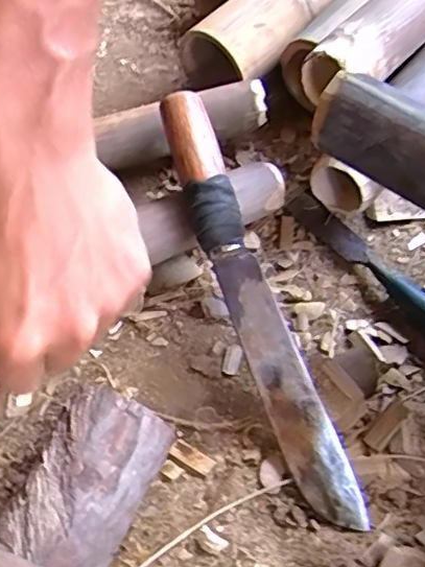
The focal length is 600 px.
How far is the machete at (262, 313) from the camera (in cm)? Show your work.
Opposite edges: (168, 94), (345, 529)
True size: about 34.0 cm
Size in the image = sqrt((345 - 168)^2 + (529 - 94)^2) = 470 px
Distance = focal length * true size / size in the image = 600 * 34.0 / 470 = 43.4 cm
